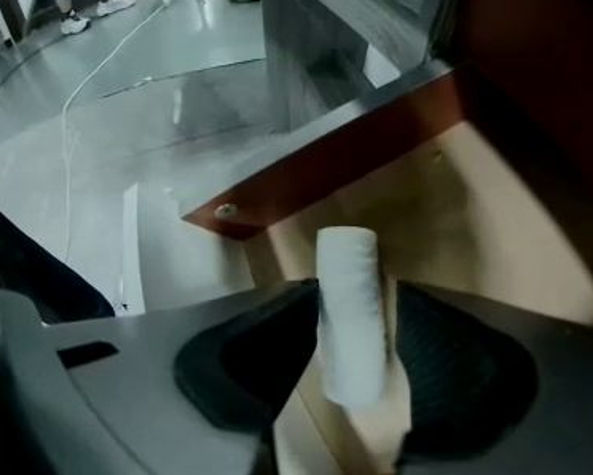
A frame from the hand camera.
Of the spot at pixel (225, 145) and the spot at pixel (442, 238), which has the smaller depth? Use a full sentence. Of the spot at pixel (225, 145) and the spot at pixel (442, 238), the camera is closer to the spot at pixel (442, 238).
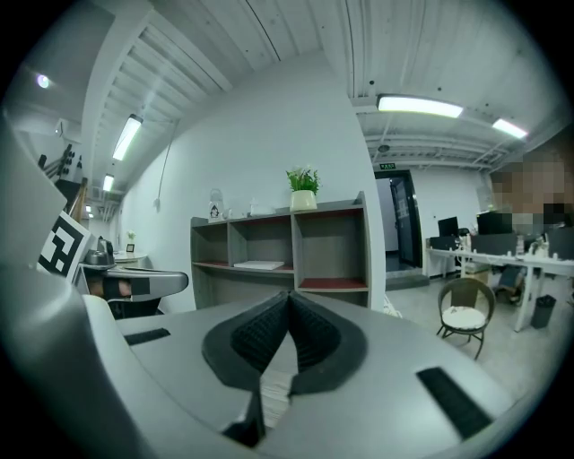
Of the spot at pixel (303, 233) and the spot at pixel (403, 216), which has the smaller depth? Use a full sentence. Of the spot at pixel (303, 233) and the spot at pixel (403, 216), the camera is closer to the spot at pixel (303, 233).
